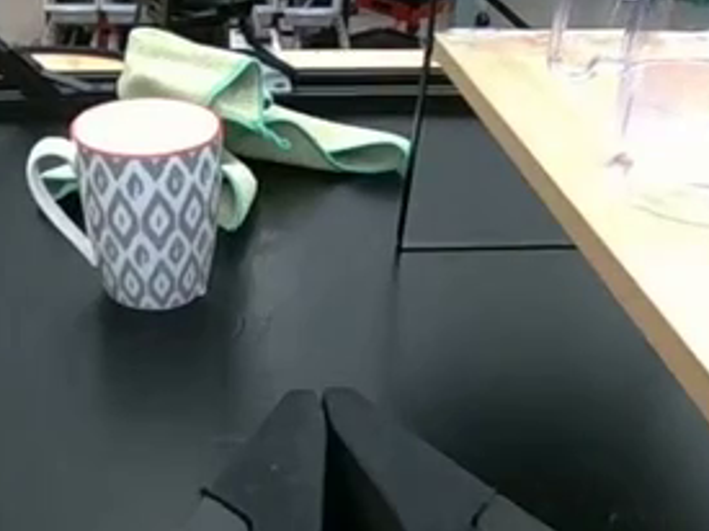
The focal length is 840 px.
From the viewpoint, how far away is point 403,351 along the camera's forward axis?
477 millimetres

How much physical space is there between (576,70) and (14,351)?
33.5cm

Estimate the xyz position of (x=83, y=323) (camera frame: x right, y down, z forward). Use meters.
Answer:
(-0.158, 0.034, 0.470)

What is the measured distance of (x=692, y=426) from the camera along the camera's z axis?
44.8 centimetres

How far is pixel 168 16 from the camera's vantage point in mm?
700

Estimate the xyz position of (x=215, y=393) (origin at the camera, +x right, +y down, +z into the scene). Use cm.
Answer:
(-7.4, 6.7, 43.0)

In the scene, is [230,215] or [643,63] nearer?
[643,63]

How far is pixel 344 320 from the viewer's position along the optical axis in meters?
0.50

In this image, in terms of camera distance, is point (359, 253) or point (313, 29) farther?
point (313, 29)

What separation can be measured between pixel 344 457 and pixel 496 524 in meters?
0.02

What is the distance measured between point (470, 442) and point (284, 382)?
9.9 centimetres

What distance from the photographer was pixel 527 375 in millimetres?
470

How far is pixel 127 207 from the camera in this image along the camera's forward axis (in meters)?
0.44

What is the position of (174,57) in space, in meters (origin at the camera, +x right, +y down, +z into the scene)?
(-0.137, -0.156, 0.619)

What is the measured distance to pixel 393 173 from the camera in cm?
67.4

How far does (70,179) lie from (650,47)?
405 mm

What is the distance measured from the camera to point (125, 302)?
0.48 meters

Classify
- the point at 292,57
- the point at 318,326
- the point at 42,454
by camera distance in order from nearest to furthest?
the point at 42,454 → the point at 318,326 → the point at 292,57

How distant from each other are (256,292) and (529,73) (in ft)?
0.66

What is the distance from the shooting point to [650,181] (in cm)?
34.5

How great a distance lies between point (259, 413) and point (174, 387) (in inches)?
1.91

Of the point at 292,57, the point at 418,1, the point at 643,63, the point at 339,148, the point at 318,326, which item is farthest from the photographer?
the point at 418,1

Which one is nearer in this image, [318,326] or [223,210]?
[318,326]
